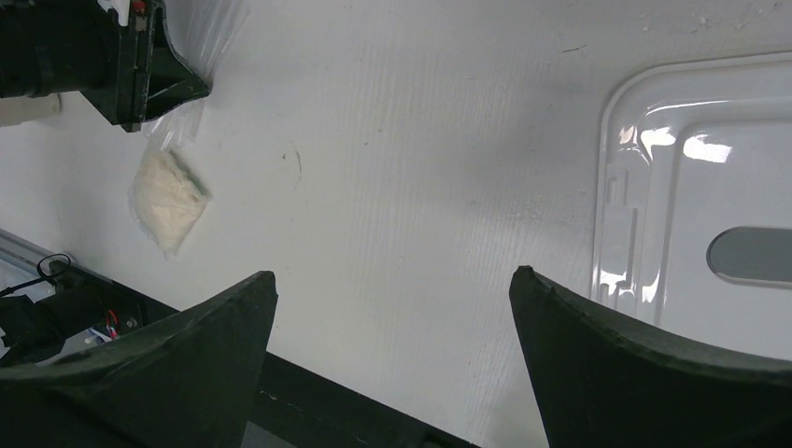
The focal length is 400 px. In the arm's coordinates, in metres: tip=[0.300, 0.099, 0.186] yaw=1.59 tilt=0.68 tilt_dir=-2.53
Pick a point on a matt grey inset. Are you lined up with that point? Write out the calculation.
Matt grey inset: at (749, 254)
Going straight down, the gripper lands at: (486, 181)
Gap right in the image ≈ 0.159 m
Gap up in the image ≈ -0.026 m
Image right, in the arm's axes = (cos(yaw), sin(yaw)) = (cos(1.59), sin(1.59)) = (-0.019, 1.000)
Image up, in the arm's axes = (-sin(yaw), cos(yaw)) = (-1.000, -0.019)
Move = gap right × image right + gap up × image up = 0.159 × (-0.019, 1.000) + (-0.026) × (-1.000, -0.019) = (0.023, 0.159) m
Target = tip + move = (0.300, 0.099) + (0.023, 0.159) = (0.323, 0.258) m
Length of the move = √(0.023² + 0.159²) = 0.161 m
Lined up (within 0.02 m)? 0.161 ≥ 0.02, so no
